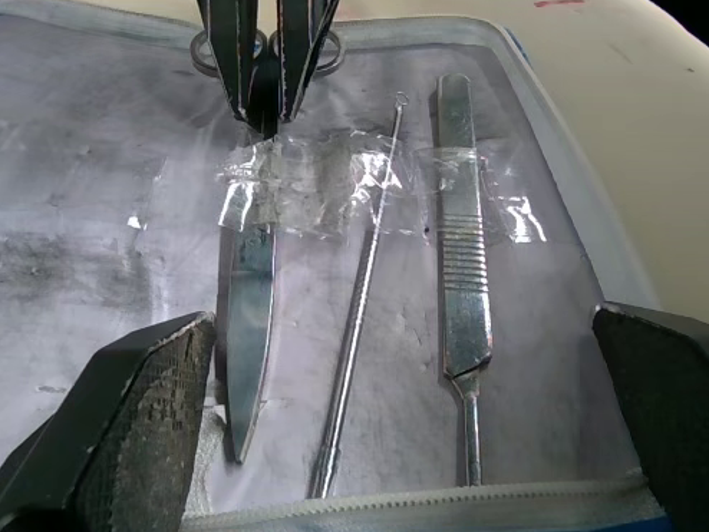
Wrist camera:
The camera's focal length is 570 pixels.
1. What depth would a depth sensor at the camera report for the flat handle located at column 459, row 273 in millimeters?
Close to 107 mm.
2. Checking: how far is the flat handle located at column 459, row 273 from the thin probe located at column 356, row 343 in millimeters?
It comes to 24 mm.
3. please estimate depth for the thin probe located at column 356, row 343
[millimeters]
The depth is 99 mm.
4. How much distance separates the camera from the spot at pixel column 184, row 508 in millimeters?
Roughly 77 mm from the viewpoint.
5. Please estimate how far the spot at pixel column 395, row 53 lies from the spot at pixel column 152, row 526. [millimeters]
Approximately 137 mm.
